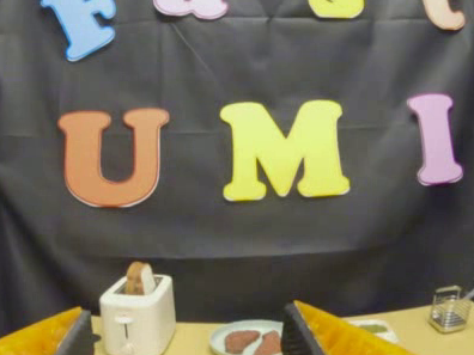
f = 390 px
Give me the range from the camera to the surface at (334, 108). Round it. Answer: Roughly 106 cm
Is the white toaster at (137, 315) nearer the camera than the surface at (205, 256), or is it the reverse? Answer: The white toaster at (137, 315)
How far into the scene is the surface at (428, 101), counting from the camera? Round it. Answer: Roughly 103 cm
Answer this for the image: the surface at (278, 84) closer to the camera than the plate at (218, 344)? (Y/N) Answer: N
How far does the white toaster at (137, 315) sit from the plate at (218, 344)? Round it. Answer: Roughly 23 cm
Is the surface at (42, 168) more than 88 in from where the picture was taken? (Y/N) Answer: N
